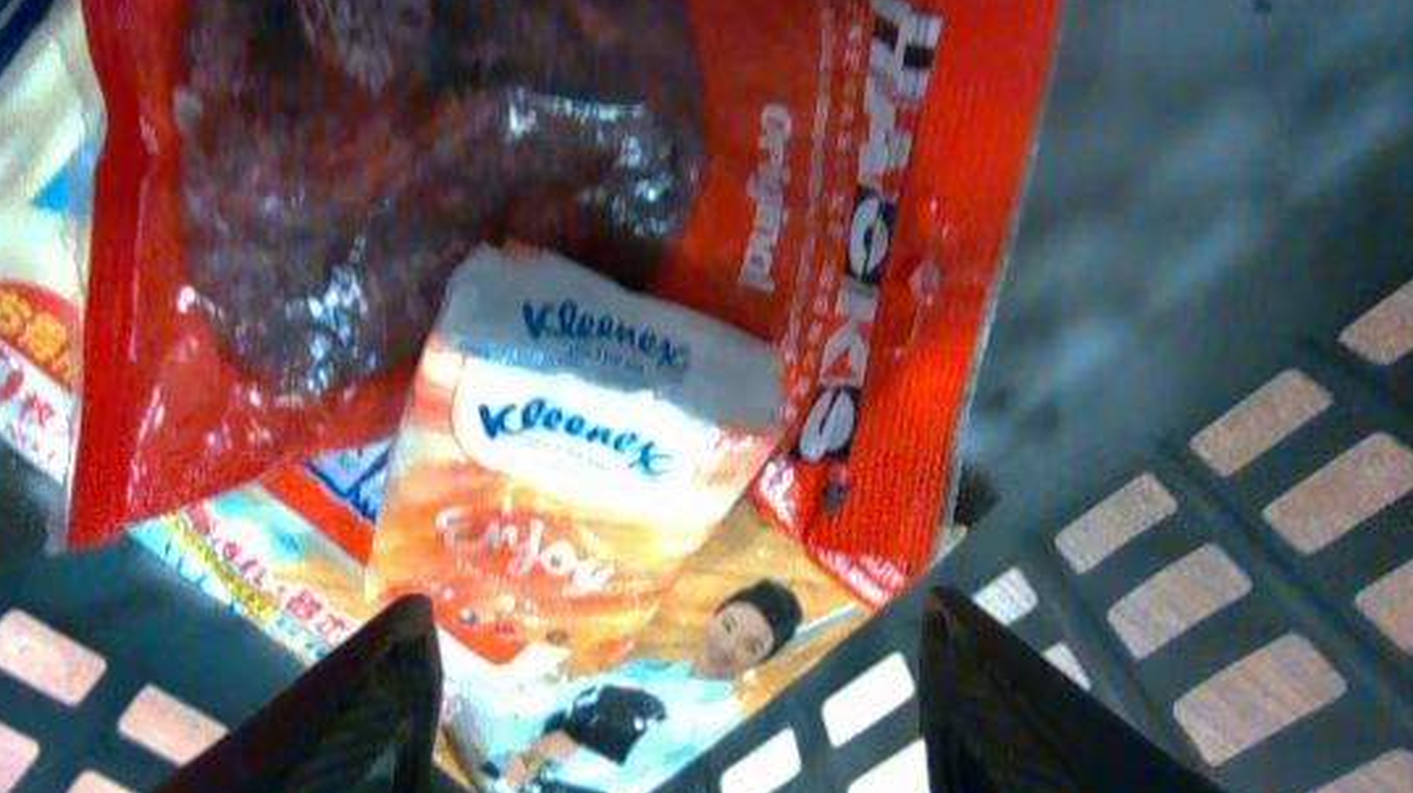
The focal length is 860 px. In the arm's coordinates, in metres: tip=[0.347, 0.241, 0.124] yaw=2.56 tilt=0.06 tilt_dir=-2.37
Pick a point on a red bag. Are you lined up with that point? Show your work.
Red bag: at (416, 80)
Where the gripper would land: (676, 470)
Offset right in the image: about -0.038 m
Offset up in the image: about 0.054 m
Image right, in the arm's axes = (cos(yaw), sin(yaw)) = (cos(2.56), sin(2.56)) = (-0.836, 0.549)
Image up, in the arm's axes = (-sin(yaw), cos(yaw)) = (-0.549, -0.836)
Move = offset right * image right + offset up * image up = -0.038 * (-0.836, 0.549) + 0.054 * (-0.549, -0.836) = (0.002, -0.066) m
Target = tip + move = (0.347, 0.241) + (0.002, -0.066) = (0.349, 0.175) m
Distance to move = sqrt(0.002^2 + (-0.066)^2) = 0.066 m
Lined up (within 0.02 m)? 0.066 >= 0.02, so no
